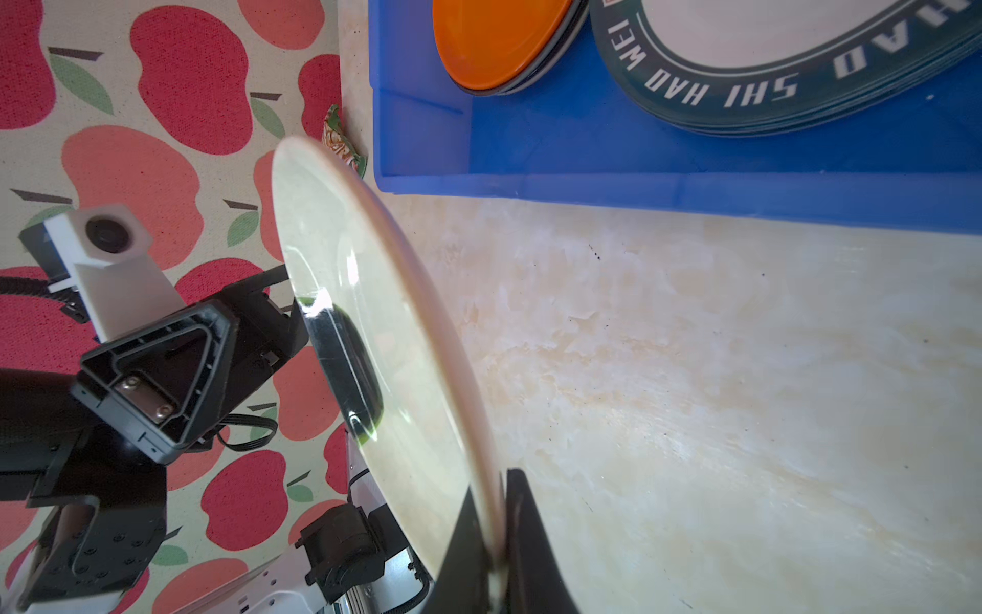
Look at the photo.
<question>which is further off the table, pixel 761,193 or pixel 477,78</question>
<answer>pixel 761,193</answer>
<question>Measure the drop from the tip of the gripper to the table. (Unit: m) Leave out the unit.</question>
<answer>0.171</answer>
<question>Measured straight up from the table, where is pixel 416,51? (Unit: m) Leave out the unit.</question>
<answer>0.060</answer>
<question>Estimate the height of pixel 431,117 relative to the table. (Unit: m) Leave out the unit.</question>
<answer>0.046</answer>
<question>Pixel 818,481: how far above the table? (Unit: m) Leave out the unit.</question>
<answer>0.000</answer>
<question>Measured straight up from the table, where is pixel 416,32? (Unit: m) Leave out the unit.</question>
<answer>0.060</answer>
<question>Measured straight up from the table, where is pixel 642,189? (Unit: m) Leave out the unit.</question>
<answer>0.097</answer>
